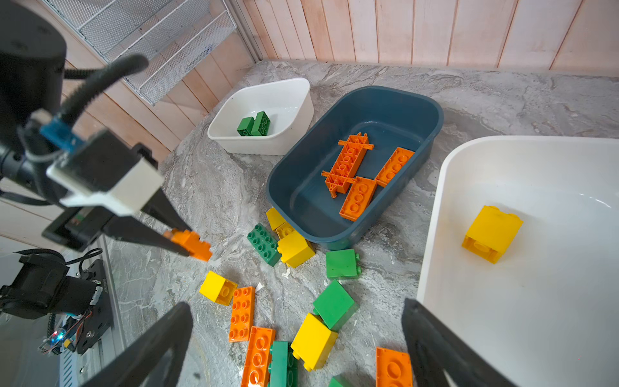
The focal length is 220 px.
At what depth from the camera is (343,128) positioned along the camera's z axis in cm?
38.9

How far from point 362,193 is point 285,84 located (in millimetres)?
309

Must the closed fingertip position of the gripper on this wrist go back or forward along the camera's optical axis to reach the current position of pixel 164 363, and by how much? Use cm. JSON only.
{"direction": "back", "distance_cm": 1.8}

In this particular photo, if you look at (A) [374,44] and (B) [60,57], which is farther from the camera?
(A) [374,44]

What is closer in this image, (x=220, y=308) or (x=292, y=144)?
(x=220, y=308)

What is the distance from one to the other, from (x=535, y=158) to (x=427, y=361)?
0.258 m

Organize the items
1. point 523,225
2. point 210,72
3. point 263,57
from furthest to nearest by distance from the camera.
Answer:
point 263,57 → point 210,72 → point 523,225

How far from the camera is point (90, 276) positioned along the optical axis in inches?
19.65

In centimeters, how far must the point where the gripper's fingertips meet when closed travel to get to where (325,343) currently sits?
17.0

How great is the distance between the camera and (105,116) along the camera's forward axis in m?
0.613

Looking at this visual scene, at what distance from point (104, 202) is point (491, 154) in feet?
1.149

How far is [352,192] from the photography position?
324 mm

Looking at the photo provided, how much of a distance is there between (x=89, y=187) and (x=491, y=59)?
0.564 m

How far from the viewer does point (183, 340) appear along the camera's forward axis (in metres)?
0.086

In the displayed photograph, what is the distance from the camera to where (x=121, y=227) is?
190 millimetres

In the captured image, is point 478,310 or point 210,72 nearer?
point 478,310

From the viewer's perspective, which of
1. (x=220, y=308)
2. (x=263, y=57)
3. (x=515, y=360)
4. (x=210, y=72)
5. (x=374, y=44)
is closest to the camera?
(x=515, y=360)

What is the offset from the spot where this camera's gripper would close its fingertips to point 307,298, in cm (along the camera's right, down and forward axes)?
(1.8, 8.6, 19.4)

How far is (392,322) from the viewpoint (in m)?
0.237

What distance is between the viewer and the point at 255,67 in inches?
30.00

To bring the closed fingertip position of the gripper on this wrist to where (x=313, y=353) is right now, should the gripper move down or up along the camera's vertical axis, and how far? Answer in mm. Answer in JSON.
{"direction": "down", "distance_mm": 111}

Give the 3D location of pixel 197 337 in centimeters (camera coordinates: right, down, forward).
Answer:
(-14.5, 20.8, 32.4)

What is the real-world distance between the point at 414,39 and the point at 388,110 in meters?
0.200

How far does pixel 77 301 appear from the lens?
1.383ft

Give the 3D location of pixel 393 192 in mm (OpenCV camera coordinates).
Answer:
(124, 4, 270)

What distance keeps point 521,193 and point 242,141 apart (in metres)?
0.426

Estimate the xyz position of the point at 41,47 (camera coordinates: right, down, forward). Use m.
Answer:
(-0.172, -0.090, 0.147)
